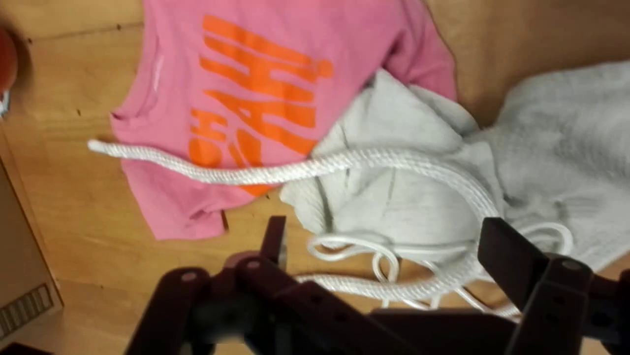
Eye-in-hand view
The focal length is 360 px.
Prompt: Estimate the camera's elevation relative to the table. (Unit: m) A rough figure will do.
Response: 0.28 m

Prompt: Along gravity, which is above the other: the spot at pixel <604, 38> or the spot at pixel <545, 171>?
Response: the spot at pixel <545, 171>

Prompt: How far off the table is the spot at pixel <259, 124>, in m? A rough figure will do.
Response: 0.03 m

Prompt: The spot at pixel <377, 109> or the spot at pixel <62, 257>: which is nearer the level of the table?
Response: the spot at pixel <62, 257>

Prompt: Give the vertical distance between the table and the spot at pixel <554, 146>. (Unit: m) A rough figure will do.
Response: 0.04 m

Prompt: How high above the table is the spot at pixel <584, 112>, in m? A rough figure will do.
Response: 0.02 m

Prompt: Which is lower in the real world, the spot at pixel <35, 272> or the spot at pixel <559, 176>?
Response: the spot at pixel <35, 272>

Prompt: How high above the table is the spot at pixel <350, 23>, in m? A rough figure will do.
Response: 0.04 m

